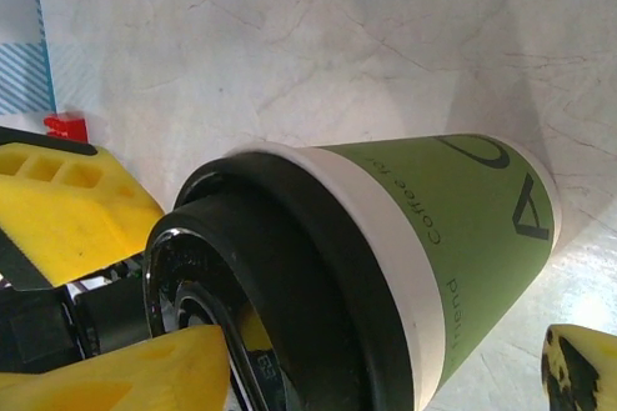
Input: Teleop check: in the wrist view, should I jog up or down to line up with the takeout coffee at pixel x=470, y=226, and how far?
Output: Up 0.002 m.
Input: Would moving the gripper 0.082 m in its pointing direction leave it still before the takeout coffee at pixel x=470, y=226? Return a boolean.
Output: False
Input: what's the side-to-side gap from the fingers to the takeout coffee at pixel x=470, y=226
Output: Right 0.023 m.
